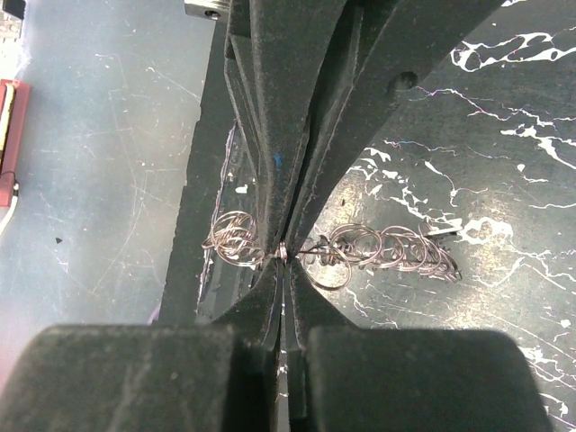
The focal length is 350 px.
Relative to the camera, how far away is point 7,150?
545 millimetres

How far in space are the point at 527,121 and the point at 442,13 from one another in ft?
0.964

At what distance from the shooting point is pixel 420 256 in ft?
1.093

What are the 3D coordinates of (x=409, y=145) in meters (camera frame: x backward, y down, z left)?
(-0.342, -0.072, -0.118)

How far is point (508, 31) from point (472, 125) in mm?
86

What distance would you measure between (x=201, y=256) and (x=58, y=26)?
1.436 feet

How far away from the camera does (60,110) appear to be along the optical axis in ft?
1.752

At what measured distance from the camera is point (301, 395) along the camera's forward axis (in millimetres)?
54

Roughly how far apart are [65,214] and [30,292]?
0.147 meters

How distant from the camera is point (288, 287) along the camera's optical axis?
0.107 meters

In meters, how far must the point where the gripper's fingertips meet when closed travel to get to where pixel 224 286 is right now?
0.289

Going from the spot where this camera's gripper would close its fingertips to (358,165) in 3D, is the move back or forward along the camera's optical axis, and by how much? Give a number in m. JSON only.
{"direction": "forward", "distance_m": 0.211}

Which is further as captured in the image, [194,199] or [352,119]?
[194,199]

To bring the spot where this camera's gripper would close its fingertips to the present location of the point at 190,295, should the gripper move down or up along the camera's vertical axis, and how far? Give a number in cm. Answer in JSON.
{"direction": "down", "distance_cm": 7.4}

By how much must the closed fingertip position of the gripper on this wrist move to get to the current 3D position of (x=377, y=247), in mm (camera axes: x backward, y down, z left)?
(-201, 8, -90)

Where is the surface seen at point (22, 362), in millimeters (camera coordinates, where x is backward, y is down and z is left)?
(-31, 13, 24)

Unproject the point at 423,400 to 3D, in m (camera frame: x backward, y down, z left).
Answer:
(-0.029, 0.015, -0.011)

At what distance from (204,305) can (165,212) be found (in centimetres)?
12.9

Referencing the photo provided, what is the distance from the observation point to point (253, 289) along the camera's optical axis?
0.347 ft

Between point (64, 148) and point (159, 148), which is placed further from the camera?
point (64, 148)

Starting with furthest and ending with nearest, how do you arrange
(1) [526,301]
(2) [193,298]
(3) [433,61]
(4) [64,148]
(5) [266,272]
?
(4) [64,148] → (2) [193,298] → (1) [526,301] → (5) [266,272] → (3) [433,61]

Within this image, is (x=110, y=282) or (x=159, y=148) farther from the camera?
(x=110, y=282)

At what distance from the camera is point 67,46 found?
531 mm

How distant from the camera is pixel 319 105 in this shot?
107 mm

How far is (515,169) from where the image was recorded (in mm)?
308

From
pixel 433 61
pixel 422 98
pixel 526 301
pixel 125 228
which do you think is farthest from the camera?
pixel 125 228

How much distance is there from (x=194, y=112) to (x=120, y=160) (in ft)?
0.445
